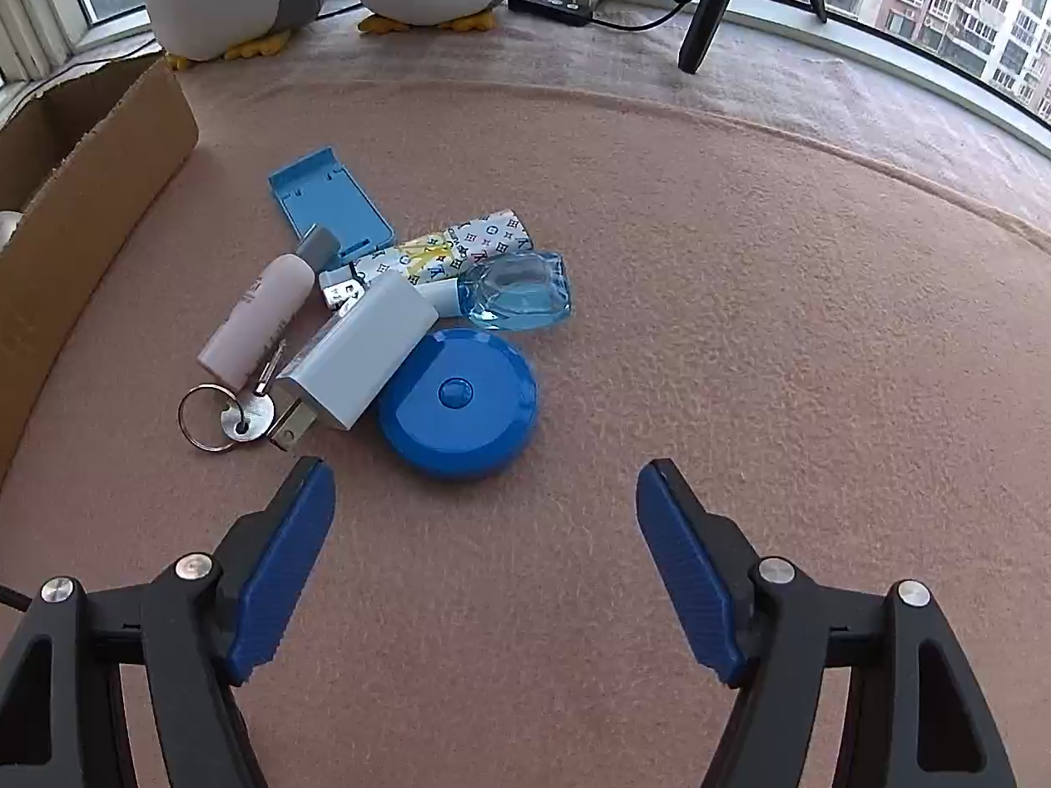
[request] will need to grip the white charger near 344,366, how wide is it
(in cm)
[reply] My estimate is 2.5 centimetres.
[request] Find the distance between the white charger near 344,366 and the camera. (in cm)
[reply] Approximately 14.1 centimetres.
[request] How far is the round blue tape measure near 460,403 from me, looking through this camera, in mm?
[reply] It's roughly 152 millimetres from the lens.
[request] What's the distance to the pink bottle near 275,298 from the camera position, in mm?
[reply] Roughly 173 millimetres.
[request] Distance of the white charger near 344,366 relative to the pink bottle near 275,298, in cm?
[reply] Around 5.3 centimetres, point to point.
